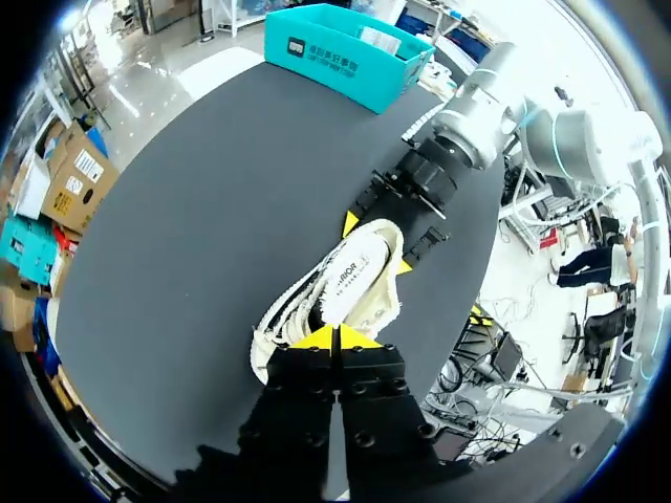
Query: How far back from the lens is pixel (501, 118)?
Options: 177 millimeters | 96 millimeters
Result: 177 millimeters
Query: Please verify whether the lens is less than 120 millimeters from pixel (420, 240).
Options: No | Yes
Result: No
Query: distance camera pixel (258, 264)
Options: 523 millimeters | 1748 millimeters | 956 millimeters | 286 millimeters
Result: 286 millimeters
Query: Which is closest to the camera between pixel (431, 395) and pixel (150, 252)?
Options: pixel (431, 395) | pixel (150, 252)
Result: pixel (150, 252)
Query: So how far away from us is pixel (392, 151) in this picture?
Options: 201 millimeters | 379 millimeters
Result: 379 millimeters
